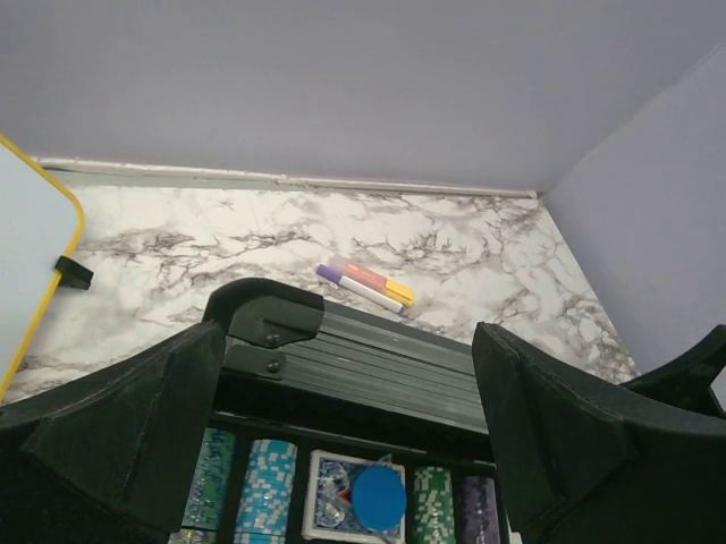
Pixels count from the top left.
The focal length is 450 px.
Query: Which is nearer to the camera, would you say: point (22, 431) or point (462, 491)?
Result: Pretty sure it's point (22, 431).
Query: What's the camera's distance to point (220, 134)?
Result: About 0.512 m.
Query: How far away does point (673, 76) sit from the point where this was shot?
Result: It's about 0.690 m away.
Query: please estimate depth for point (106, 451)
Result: Approximately 0.081 m.
